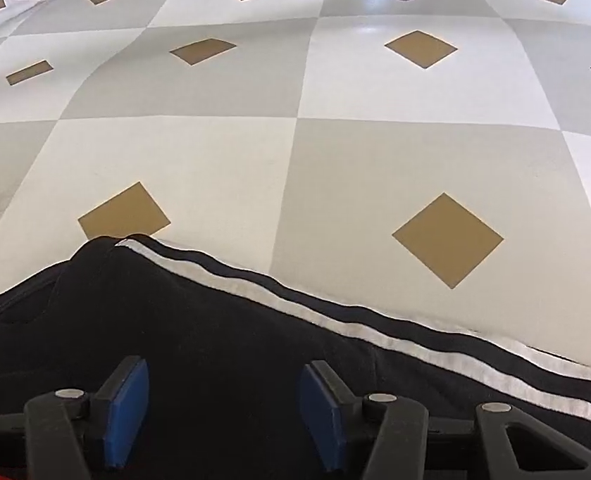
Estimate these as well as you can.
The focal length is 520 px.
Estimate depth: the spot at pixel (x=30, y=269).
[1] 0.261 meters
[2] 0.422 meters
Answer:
1
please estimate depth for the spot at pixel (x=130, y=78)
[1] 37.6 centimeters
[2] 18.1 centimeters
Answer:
1
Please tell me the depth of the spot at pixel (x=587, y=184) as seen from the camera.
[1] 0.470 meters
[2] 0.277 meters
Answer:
2
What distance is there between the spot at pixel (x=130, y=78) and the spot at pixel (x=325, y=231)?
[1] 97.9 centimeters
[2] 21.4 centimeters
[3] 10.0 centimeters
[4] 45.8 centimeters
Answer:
2
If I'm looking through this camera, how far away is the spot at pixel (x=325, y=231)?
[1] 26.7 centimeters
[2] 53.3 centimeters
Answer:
1
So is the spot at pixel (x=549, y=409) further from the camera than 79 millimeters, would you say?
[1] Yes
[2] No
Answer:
1
